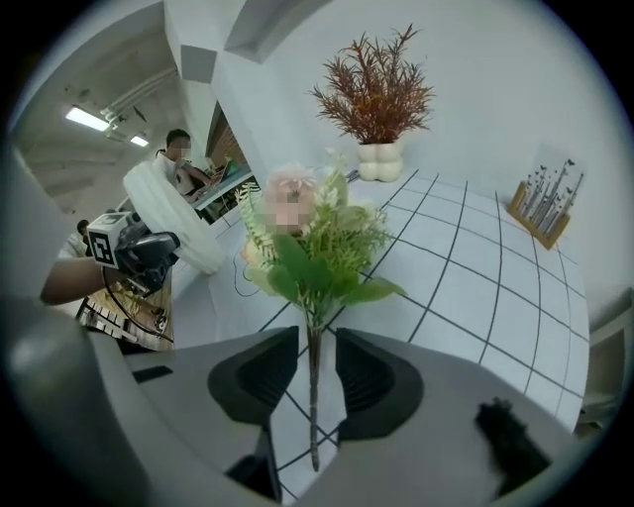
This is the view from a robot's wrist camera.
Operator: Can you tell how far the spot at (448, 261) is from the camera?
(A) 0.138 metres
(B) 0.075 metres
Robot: A
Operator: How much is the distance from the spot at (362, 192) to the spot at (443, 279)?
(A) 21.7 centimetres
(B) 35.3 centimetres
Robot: A
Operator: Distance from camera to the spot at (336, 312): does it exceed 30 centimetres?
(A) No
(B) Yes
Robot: A
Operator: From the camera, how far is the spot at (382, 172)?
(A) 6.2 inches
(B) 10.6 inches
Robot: B
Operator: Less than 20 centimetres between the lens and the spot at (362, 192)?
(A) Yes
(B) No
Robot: B
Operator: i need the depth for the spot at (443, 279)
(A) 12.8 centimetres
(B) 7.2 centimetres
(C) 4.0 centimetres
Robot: A
